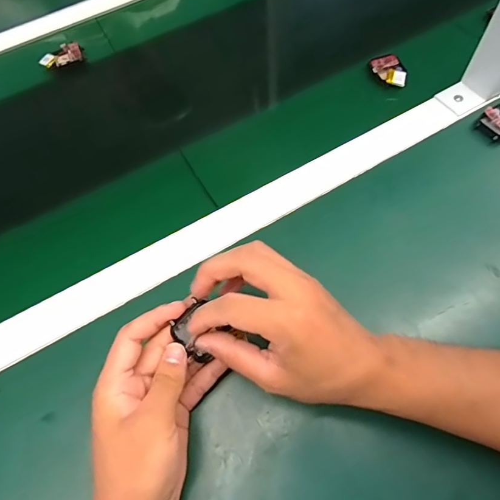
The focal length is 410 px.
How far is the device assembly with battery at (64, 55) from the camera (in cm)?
55.2
